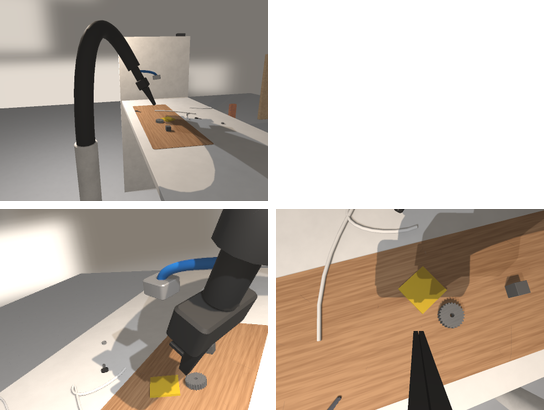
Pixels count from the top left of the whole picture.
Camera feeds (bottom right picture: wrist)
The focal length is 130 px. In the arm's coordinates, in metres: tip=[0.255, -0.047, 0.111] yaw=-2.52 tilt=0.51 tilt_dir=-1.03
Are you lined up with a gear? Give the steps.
Gear: at (454, 314)
Where the gripper would land: (412, 333)
Error right in the picture ≈ 0.067 m
Error up in the picture ≈ 0.032 m
Picture right, in the arm's axes = (cos(yaw), sin(yaw)) = (cos(-2.52), sin(-2.52)) = (-0.813, -0.582)
Picture up, in the arm's axes = (-sin(yaw), cos(yaw)) = (0.582, -0.813)
Move = error right * picture right + error up * picture up = 0.067 * (-0.813, -0.582) + 0.032 * (0.582, -0.813) = (-0.036, -0.065) m
Goal = tip + move = (0.255, -0.047) + (-0.036, -0.065) = (0.219, -0.112) m
Distance to move = sqrt((-0.036)^2 + (-0.065)^2) = 0.074 m
Lined up (within 0.02 m)? 0.074 >= 0.02, so no
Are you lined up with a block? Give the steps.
Block: at (517, 289)
Where the gripper would land: (412, 333)
Error right in the picture ≈ 0.169 m
Error up in the picture ≈ 0.075 m
Picture right, in the arm's axes = (cos(yaw), sin(yaw)) = (cos(-2.52), sin(-2.52)) = (-0.813, -0.582)
Picture up, in the arm's axes = (-sin(yaw), cos(yaw)) = (0.582, -0.813)
Move = error right * picture right + error up * picture up = 0.169 * (-0.813, -0.582) + 0.075 * (0.582, -0.813) = (-0.094, -0.159) m
Goal = tip + move = (0.255, -0.047) + (-0.094, -0.159) = (0.161, -0.206) m
Distance to move = sqrt((-0.094)^2 + (-0.159)^2) = 0.185 m
Lined up (within 0.02 m)? 0.185 >= 0.02, so no
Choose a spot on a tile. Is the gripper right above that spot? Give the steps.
Tile: at (422, 289)
Where the gripper would land: (412, 333)
Error right in the picture ≈ 0.014 m
Error up in the picture ≈ 0.073 m
Picture right, in the arm's axes = (cos(yaw), sin(yaw)) = (cos(-2.52), sin(-2.52)) = (-0.813, -0.582)
Picture up, in the arm's axes = (-sin(yaw), cos(yaw)) = (0.582, -0.813)
Move = error right * picture right + error up * picture up = 0.014 * (-0.813, -0.582) + 0.073 * (0.582, -0.813) = (0.031, -0.067) m
Goal = tip + move = (0.255, -0.047) + (0.031, -0.067) = (0.286, -0.114) m
Distance to move = sqrt(0.031^2 + (-0.067)^2) = 0.074 m
Lined up (within 0.02 m)? 0.074 >= 0.02, so no
